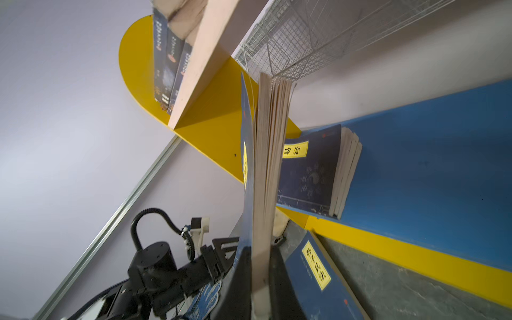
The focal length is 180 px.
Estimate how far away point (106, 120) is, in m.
0.603
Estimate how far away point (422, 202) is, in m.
0.202
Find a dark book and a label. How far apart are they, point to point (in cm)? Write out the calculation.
Dark book: pixel (320, 156), depth ≈ 29.9 cm
Label: pixel (322, 277), depth ≈ 36.0 cm
Offset in the image plane ≈ 22.9 cm
Depth offset = 36.0 − 29.9 = 6.1 cm
Straight-line distance = √(offset in the image plane² + depth offset²) = √(22.9² + 6.1²) = 23.7 cm
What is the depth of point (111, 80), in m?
0.607
